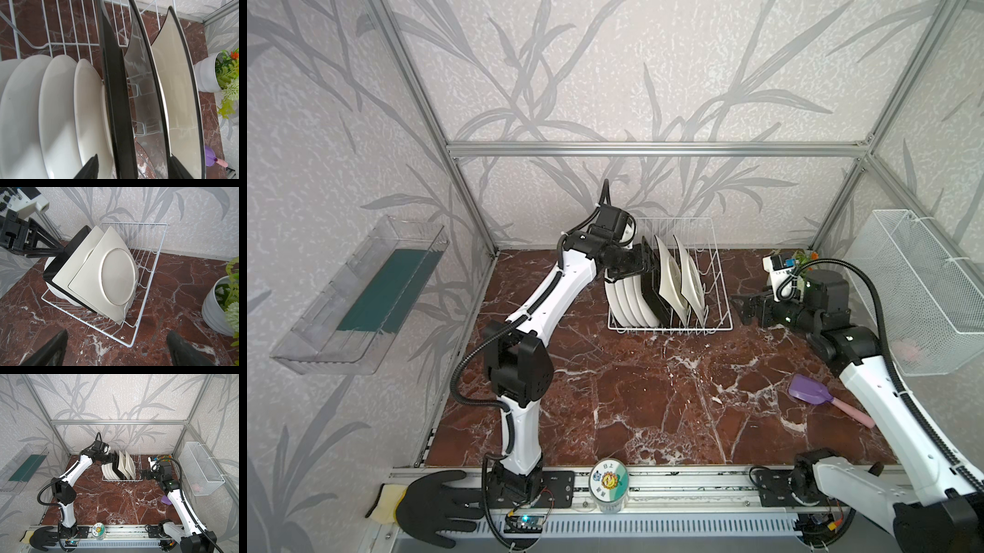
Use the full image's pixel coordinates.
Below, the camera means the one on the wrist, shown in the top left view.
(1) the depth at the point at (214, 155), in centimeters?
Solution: 45.5 centimeters
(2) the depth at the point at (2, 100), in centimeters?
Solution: 10.8 centimeters
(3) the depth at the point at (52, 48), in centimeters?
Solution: 28.7 centimeters
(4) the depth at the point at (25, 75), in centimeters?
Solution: 12.7 centimeters
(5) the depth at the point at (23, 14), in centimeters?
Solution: 27.4 centimeters
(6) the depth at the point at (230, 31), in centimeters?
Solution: 51.3 centimeters
